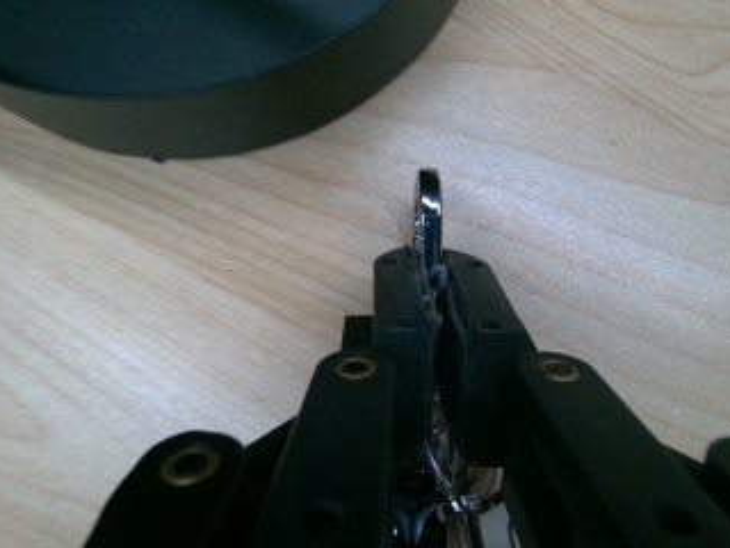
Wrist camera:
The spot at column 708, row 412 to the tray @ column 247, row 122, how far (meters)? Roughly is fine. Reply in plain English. Estimated: 0.12 m.
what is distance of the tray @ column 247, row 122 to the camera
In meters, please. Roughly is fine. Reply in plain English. It's about 0.11 m away.
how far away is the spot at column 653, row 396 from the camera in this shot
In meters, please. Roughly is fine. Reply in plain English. That's 0.11 m.
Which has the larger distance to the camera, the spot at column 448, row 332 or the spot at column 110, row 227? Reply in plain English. I think the spot at column 110, row 227.
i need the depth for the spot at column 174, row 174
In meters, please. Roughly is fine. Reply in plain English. 0.12 m from the camera.
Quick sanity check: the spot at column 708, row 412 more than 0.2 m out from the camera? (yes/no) No
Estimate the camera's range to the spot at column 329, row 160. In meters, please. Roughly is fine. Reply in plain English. The depth is 0.12 m.
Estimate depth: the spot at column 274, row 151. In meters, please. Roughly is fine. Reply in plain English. Around 0.12 m.
